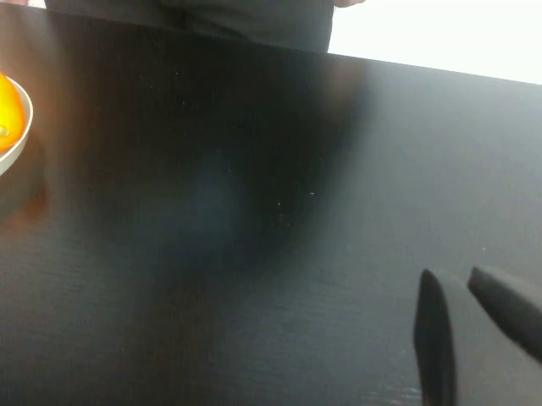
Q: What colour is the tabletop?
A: Black or very dark
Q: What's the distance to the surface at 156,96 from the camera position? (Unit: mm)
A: 477
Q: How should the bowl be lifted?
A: Grip it gently by the rim and keep it level so that nothing falls out.
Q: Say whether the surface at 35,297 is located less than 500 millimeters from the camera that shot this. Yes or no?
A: Yes
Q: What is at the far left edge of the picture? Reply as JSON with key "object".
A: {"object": "a bowl with something in it"}
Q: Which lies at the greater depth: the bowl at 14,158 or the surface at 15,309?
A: bowl at 14,158
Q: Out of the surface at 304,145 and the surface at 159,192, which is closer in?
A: surface at 159,192
